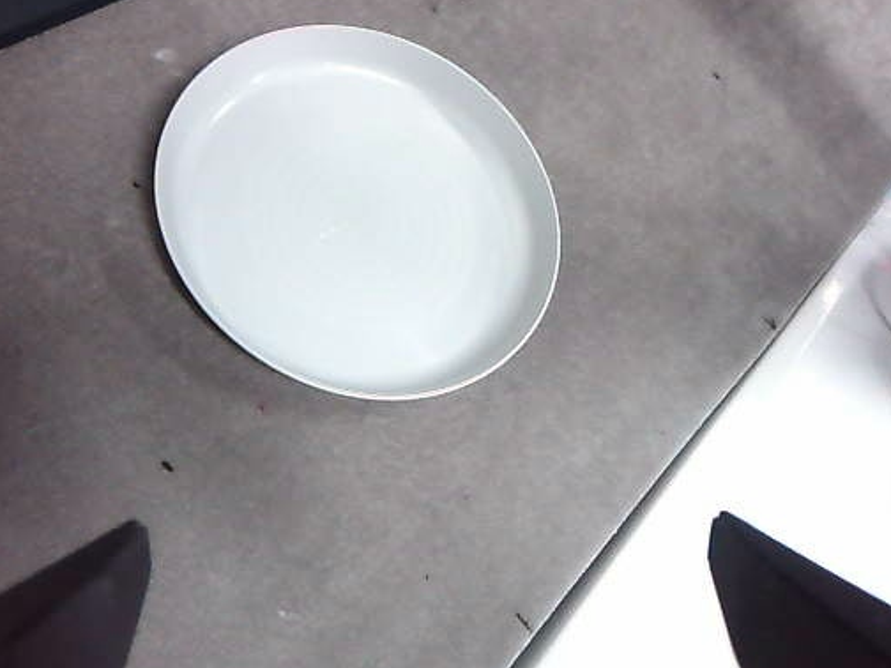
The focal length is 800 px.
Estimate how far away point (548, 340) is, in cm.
38.8
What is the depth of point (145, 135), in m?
0.35
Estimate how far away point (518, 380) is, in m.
0.38
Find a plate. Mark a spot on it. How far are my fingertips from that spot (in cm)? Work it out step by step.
Where the fingertips would meet: at (438, 538), depth ≈ 12.3 cm
Plate: at (357, 214), depth ≈ 37.1 cm
Ahead = object depth − fingertip depth = 37.1 − 12.3 = 24.8 cm
Right of the fingertips ≈ -3.5 cm
Down from the fingertips ≈ -9.0 cm
Distance = √(ahead² + right² + down²) = √(24.8² + (-3.5)² + (-9.0)²) = 26.6 cm
